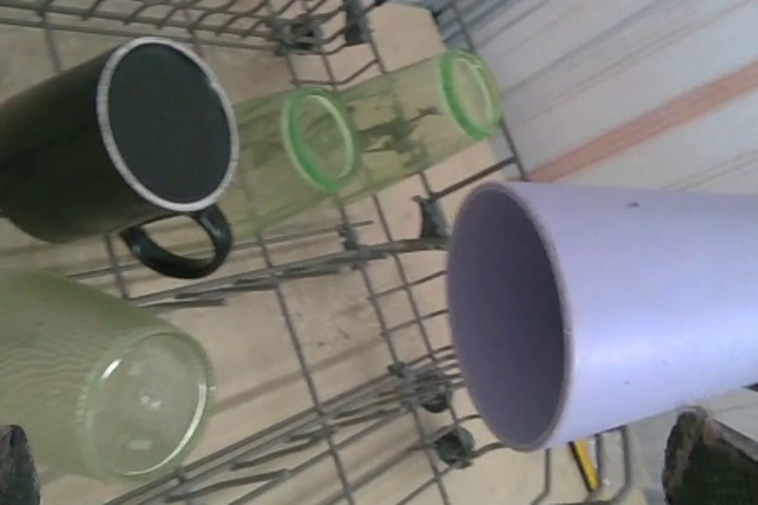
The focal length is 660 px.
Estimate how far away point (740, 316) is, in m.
0.19
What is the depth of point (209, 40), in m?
0.51
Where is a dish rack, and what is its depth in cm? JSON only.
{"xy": [295, 482], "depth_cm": 43.4}
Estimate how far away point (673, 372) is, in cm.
19.0
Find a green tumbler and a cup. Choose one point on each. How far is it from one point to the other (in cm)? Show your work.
Green tumbler: pixel (417, 114), depth: about 41.0 cm
Cup: pixel (609, 306), depth: about 17.9 cm
Difference across the image: about 9.6 cm
Depth difference = 41.0 - 17.9 = 23.1 cm
Total distance = sqrt(difference across the image^2 + depth difference^2) = sqrt(9.6^2 + 23.1^2) = 25.0 cm
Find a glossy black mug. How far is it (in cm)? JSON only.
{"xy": [119, 146], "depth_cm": 26.6}
